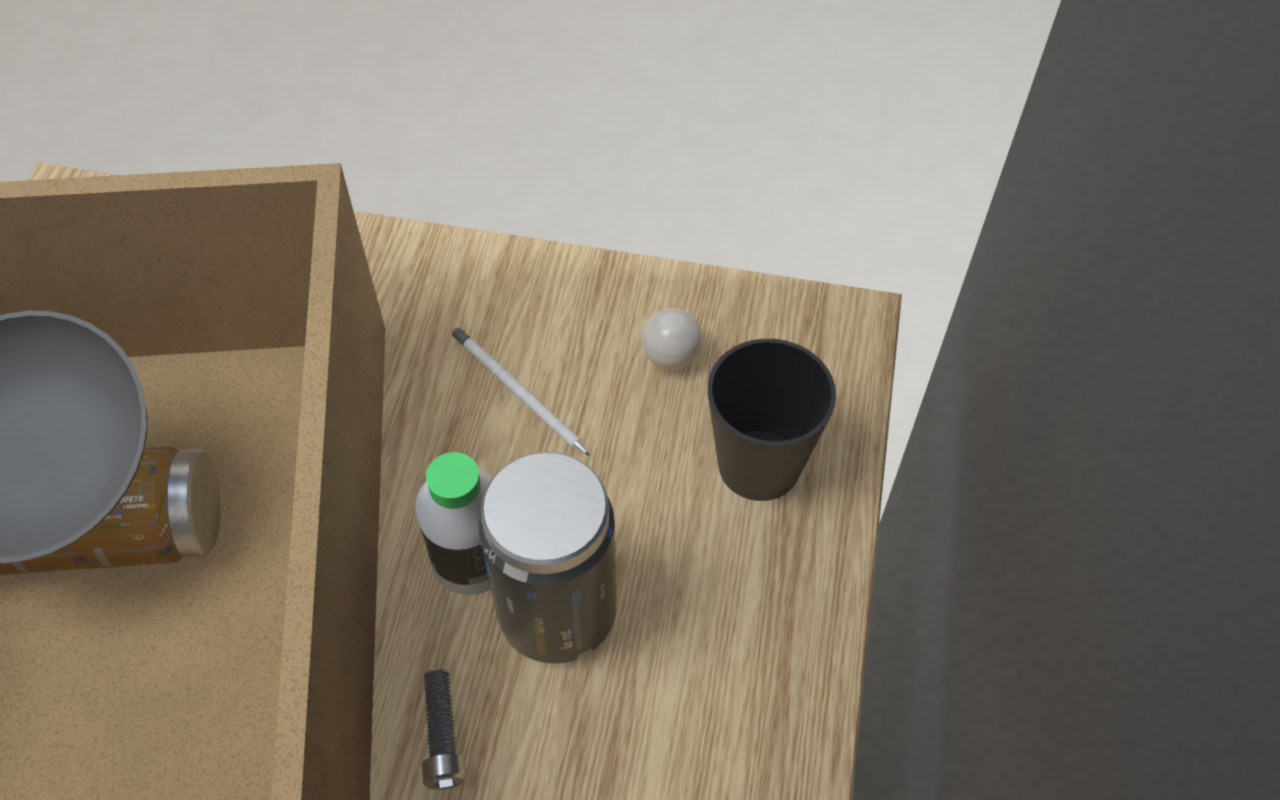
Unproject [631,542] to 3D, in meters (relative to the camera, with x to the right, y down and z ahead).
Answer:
(-0.006, 0.092, 0.830)

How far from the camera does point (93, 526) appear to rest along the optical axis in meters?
0.713

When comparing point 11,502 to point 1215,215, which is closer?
point 1215,215

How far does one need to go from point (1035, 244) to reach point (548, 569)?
0.310 metres

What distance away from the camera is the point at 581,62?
2.341 m

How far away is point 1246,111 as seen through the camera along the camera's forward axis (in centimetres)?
38.2

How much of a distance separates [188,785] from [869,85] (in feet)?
6.183

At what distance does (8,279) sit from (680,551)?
46.7cm

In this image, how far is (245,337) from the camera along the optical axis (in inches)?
35.29

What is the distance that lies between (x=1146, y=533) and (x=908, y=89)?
79.30 inches

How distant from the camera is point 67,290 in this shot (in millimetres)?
839

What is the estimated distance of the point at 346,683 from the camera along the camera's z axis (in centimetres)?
69.2

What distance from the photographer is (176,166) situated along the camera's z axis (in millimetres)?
2194

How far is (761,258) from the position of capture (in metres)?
2.090

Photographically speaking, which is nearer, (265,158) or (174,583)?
(174,583)

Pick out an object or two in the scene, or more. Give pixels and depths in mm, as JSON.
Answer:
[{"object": "bottle", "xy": [454, 522], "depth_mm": 741}, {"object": "pen", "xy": [519, 390], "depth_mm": 885}]

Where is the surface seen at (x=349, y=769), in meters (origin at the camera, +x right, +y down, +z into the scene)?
(-0.155, 0.197, 0.685)

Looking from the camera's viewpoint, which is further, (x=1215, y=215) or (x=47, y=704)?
(x=47, y=704)
